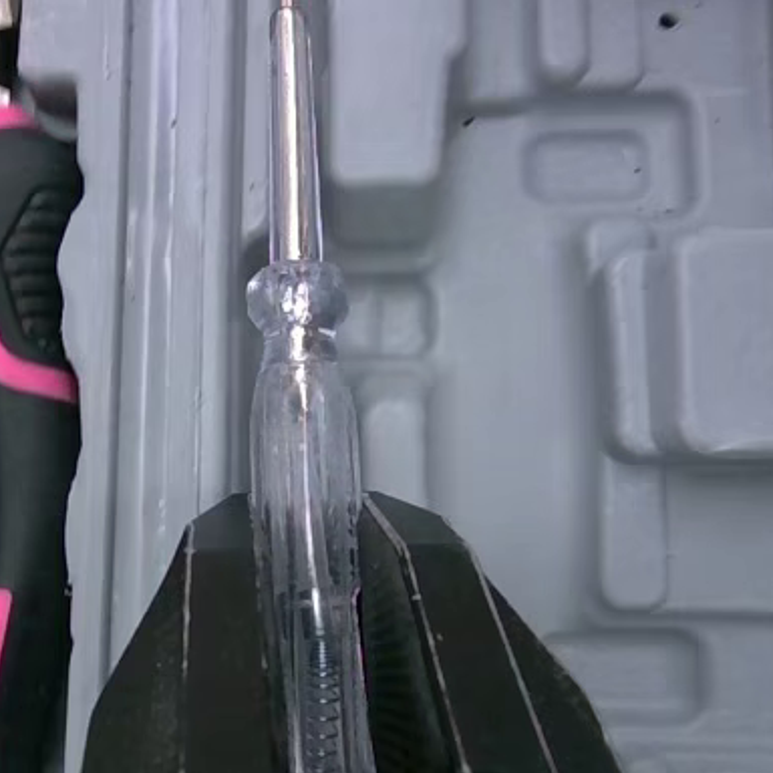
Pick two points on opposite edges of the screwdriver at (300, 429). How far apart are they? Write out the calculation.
True span ≈ 1.3 cm
Endpoints: (252, 432), (357, 427)
Span in pixels = √((357 − 252)² + (432 − 427)²) = 105 px
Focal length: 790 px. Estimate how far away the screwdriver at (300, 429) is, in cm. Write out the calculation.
Distance = focal length × true span ÷ span in pixels = 790 × 1.3 ÷ 105 = 9.8 cm
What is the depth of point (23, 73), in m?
0.11
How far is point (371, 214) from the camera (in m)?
0.12
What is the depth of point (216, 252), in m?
0.11
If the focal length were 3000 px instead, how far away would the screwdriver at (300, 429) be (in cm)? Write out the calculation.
Distance = focal length × true span ÷ span in pixels = 3000 × 1.3 ÷ 105 = 37.1 cm
